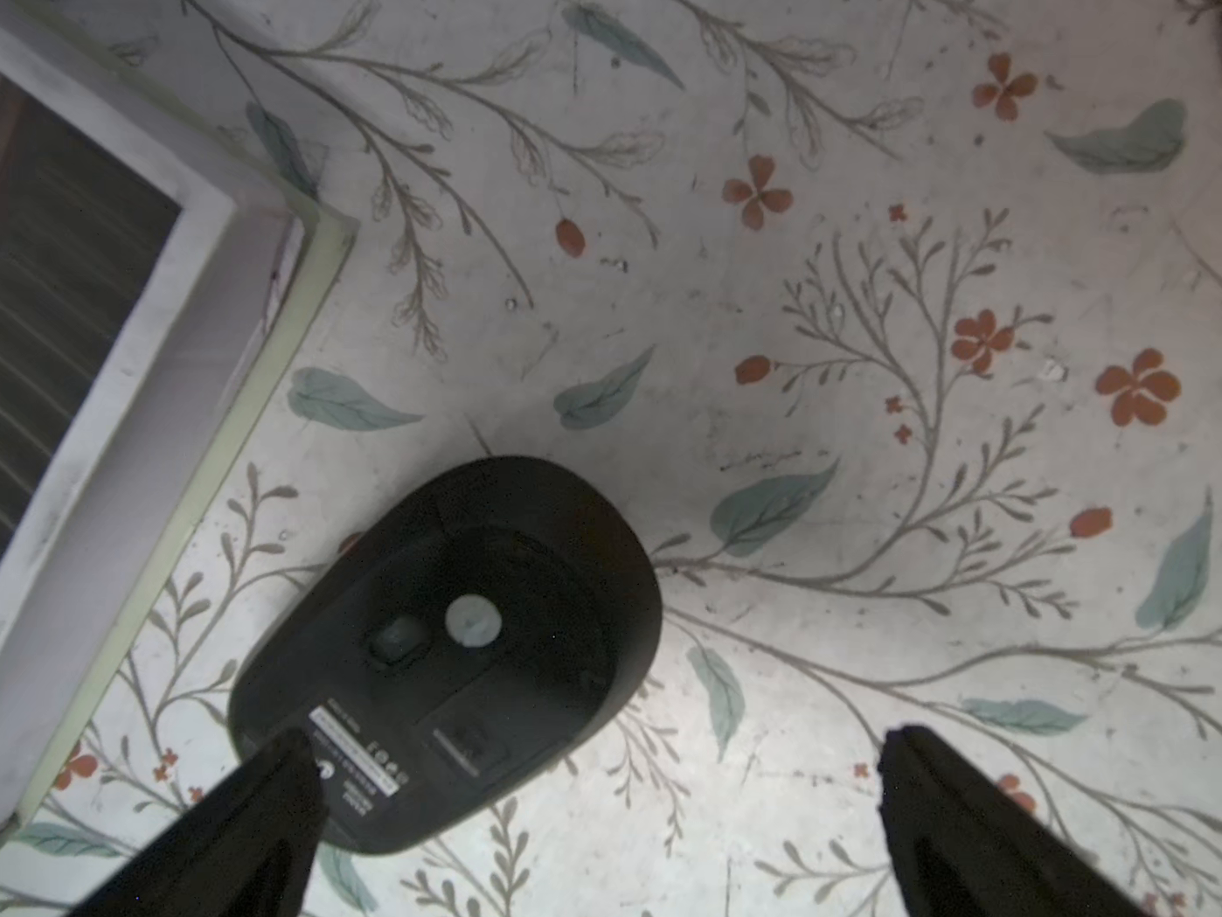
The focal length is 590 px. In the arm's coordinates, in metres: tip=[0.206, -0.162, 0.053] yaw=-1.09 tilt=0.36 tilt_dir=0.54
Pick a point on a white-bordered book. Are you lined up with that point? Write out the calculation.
White-bordered book: at (139, 410)
Going straight down, the gripper lands at: (595, 704)
Error right in the image ≈ -0.078 m
Error up in the image ≈ 0.052 m
Image right, in the arm's axes = (cos(yaw), sin(yaw)) = (cos(-1.09), sin(-1.09)) = (0.462, -0.887)
Image up, in the arm's axes = (-sin(yaw), cos(yaw)) = (0.887, 0.462)
Move = error right × image right + error up × image up = -0.078 × (0.462, -0.887) + 0.052 × (0.887, 0.462) = (0.010, 0.093) m
Target = tip + move = (0.206, -0.162) + (0.010, 0.093) = (0.216, -0.069) m
Distance to move = √(0.010² + 0.093²) = 0.094 m
Lined up (within 0.02 m)? 0.094 ≥ 0.02, so no
